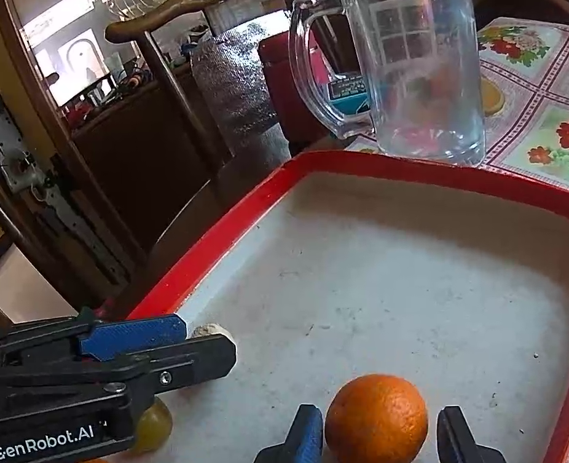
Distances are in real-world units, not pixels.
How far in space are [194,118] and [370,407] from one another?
60.7 cm

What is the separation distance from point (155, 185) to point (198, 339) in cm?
105.0

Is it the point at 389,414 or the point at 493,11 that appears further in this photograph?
the point at 493,11

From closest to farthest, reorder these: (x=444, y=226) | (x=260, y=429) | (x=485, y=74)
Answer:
1. (x=260, y=429)
2. (x=444, y=226)
3. (x=485, y=74)

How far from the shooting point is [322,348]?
16.6cm

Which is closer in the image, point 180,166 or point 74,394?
point 74,394

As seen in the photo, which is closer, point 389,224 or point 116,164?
point 389,224

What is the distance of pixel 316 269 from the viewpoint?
207mm

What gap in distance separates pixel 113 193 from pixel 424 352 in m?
1.109

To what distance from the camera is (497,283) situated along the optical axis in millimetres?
155

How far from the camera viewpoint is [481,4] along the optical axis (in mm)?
1318

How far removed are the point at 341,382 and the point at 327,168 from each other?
0.153 metres

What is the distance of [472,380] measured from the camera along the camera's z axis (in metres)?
0.125

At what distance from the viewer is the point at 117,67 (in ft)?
3.678

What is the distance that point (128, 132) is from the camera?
3.318 feet

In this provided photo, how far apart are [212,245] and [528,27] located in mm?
384

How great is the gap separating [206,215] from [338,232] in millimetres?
199

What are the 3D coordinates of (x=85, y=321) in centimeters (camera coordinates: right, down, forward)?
(-10.4, 3.9, 17.2)

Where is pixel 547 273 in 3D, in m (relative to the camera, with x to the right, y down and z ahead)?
(0.122, 0.015, 0.146)

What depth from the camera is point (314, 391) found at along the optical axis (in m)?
0.150

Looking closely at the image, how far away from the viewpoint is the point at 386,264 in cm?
19.0

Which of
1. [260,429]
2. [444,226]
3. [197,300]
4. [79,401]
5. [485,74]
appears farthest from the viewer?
[485,74]

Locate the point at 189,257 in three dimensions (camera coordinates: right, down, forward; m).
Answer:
(-0.056, 0.013, 0.218)
